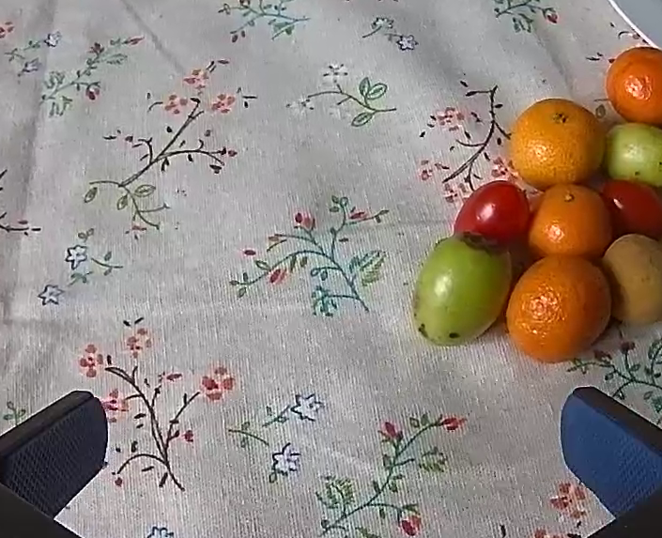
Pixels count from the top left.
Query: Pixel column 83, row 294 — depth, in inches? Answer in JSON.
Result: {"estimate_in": 9.3}
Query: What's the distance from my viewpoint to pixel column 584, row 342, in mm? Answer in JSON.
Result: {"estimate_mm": 196}
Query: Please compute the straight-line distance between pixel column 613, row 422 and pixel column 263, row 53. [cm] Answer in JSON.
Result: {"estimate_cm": 21.9}
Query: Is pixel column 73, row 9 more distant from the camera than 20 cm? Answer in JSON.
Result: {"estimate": true}
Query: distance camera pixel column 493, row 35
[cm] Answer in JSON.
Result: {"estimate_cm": 27.3}
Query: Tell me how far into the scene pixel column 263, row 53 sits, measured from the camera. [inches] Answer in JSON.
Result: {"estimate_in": 11.2}
